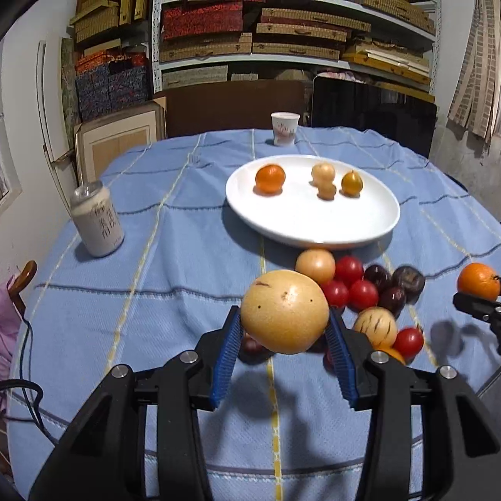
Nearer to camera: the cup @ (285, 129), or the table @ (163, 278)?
That's the table.
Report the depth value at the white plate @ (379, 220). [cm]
It's about 32.4 cm away.
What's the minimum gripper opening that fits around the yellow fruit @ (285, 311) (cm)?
roughly 4.2 cm
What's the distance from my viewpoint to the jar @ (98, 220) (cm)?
Its depth is about 22.8 cm.
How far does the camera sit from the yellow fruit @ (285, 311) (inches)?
About 4.0 in.
